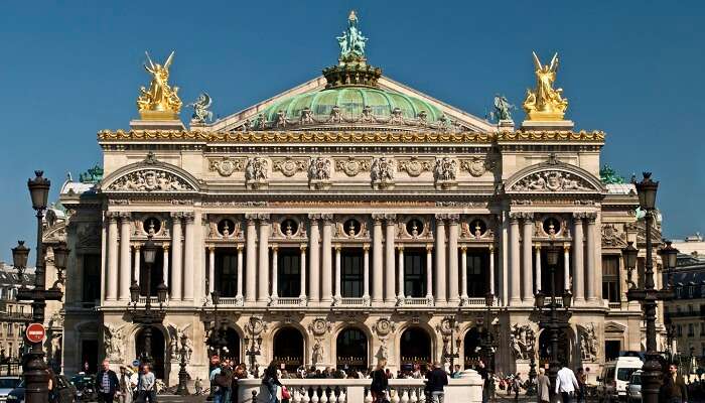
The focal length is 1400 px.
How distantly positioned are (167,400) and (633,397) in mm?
24936

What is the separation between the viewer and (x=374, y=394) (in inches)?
2126

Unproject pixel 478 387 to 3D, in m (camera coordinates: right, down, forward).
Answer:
(4.99, 7.33, 55.25)

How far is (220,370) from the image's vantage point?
5453cm

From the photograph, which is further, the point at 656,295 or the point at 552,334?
the point at 552,334

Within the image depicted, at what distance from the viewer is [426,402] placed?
176 feet

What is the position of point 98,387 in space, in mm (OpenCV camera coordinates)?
(-9542, 6972, 52562)

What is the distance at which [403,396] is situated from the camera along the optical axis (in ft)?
188

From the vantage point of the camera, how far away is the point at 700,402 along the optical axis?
75000 millimetres

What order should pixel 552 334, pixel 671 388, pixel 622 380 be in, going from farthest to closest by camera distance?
pixel 622 380 > pixel 552 334 > pixel 671 388

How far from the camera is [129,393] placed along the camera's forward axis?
175 ft

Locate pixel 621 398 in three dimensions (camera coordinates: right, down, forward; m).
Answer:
(14.09, 10.30, 73.25)

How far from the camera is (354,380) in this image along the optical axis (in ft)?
187

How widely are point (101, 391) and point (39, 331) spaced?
7444 millimetres

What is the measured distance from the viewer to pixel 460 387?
55031mm

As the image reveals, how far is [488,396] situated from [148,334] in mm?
19454

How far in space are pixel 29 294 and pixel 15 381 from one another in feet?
62.1

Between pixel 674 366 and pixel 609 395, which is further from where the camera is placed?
pixel 609 395

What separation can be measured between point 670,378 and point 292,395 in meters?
18.4

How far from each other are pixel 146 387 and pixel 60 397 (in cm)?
409

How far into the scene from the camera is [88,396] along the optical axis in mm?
70312

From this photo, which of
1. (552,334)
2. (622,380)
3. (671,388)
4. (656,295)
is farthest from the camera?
(622,380)

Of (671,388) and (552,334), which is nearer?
(671,388)
